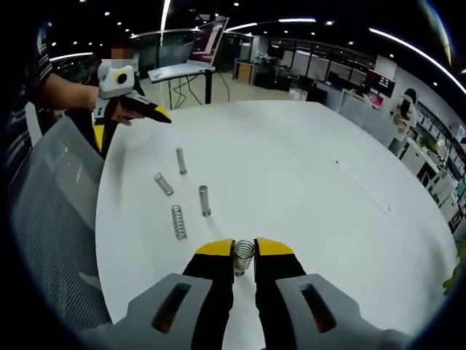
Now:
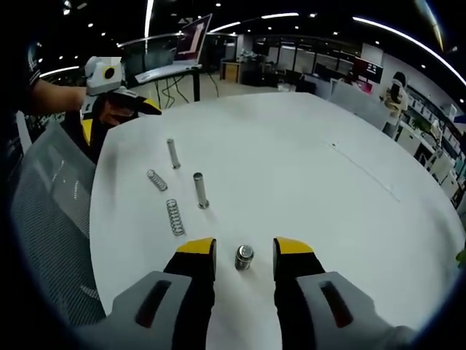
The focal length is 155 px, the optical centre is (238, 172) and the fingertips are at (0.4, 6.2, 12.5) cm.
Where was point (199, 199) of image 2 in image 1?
[202, 207]
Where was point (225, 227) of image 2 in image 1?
[225, 234]
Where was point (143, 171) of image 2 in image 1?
[150, 173]
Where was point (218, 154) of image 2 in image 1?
[224, 163]
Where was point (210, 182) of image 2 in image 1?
[214, 191]
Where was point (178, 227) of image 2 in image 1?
[181, 231]
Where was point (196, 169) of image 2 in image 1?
[201, 178]
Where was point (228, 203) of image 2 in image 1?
[230, 212]
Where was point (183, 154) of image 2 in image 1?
[190, 160]
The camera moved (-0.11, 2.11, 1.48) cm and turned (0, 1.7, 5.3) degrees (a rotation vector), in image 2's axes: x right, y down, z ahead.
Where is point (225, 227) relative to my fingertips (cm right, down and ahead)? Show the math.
Match in image 1: (225, 234)
Lens distortion: too large to triangulate
Depth ≈ 19.0 cm
Right of the camera ≈ -1.8 cm
Down from the camera ≈ 7.2 cm
From the fingertips = (right, down, depth) - fingertips = (-1.8, 7.2, 19.0) - (0.4, 6.2, 12.5) = (-2.2, 1.0, 6.5) cm
Would closing now pinch that exact spot? no
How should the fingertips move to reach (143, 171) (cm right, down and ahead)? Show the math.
Match in image 1: (150, 173)
Lens distortion: too large to triangulate
Depth ≈ 25.8 cm
Right of the camera ≈ -18.6 cm
Down from the camera ≈ -0.1 cm
From the fingertips = (right, down, depth) - fingertips = (-18.6, -0.1, 25.8) - (0.4, 6.2, 12.5) = (-19.0, -6.3, 13.3) cm
Would closing now pinch that exact spot? no
